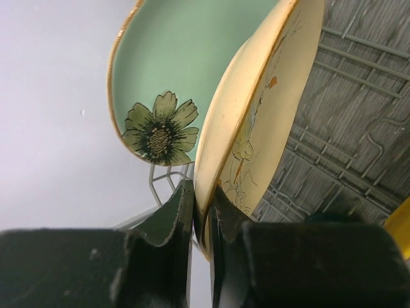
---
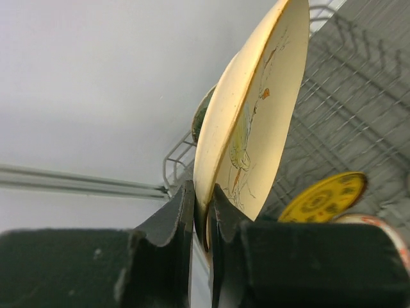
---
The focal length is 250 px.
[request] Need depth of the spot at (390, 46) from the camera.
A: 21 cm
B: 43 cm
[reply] B
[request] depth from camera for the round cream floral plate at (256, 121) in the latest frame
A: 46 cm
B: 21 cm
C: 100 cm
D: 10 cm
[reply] B
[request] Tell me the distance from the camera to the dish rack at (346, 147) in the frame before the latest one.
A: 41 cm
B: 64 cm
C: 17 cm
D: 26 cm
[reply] D
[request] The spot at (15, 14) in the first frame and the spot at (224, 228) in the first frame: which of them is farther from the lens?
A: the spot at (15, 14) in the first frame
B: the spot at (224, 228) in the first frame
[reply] A
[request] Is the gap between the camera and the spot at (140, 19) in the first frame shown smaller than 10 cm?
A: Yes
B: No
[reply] B
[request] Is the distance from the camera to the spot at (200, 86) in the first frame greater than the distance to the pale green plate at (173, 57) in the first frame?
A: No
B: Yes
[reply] B
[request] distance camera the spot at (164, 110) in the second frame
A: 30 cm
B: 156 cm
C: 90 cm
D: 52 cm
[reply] D
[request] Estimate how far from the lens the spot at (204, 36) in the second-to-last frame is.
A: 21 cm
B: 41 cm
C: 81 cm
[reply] A
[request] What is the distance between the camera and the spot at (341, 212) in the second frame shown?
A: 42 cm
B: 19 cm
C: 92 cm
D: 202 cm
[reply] A
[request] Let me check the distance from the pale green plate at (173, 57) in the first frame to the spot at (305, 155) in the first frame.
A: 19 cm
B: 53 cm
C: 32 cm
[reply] A
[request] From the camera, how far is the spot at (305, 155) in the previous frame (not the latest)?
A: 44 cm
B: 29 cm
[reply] B
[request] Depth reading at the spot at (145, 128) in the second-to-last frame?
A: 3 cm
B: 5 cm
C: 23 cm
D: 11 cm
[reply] C
